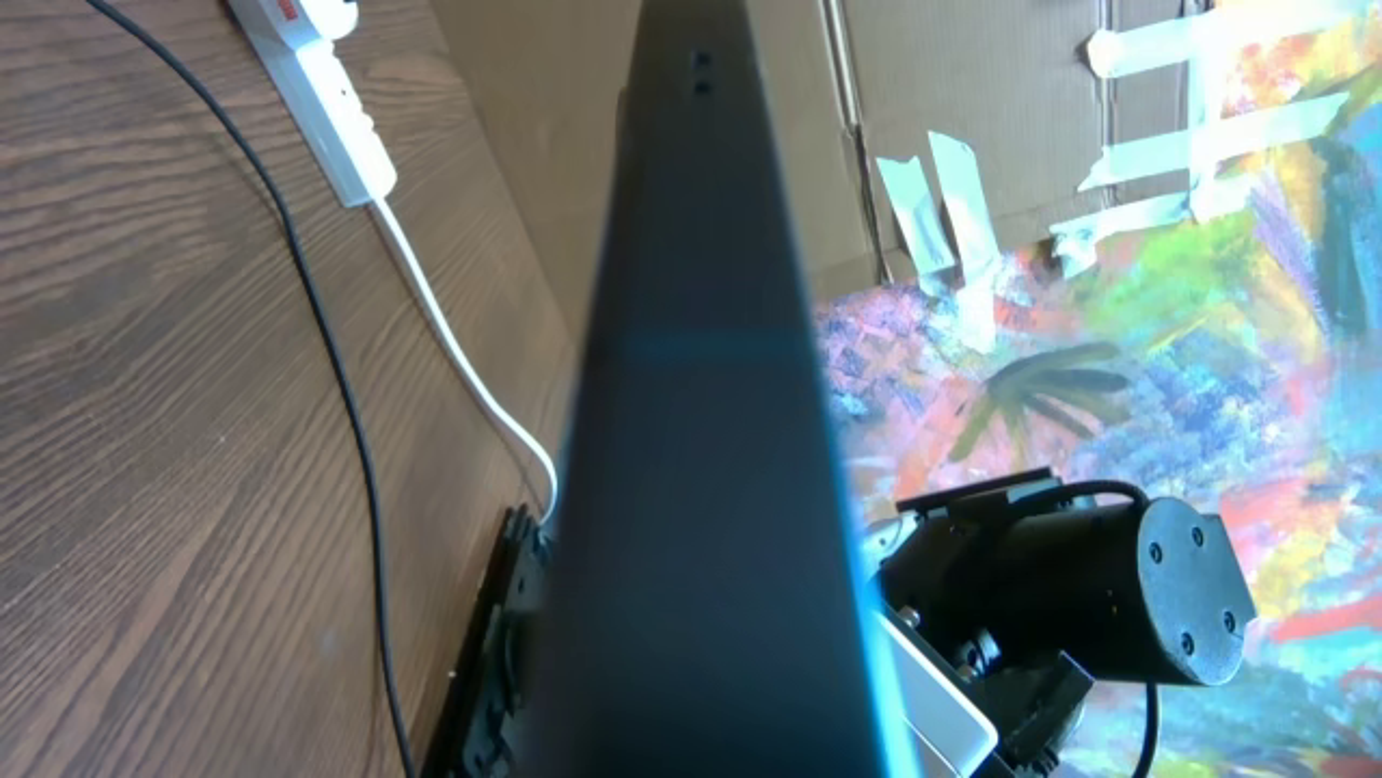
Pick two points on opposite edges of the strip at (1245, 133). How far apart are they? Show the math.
True size ≈ 31.6 cm
Endpoints: (1091, 170), (1337, 112)
Size in the image = sqrt((1337 - 1091)^2 + (170 - 112)^2) = 253 px
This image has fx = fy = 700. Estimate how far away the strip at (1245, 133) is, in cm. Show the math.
Distance = focal length * true size / size in the image = 700 * 31.6 / 253 = 87.4 cm
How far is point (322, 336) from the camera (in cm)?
43.8
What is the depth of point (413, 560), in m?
0.469
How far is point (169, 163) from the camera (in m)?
0.350
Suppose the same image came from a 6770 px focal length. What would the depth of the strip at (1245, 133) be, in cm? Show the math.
Distance = focal length * true size / size in the image = 6770 * 31.6 / 253 = 845.6 cm
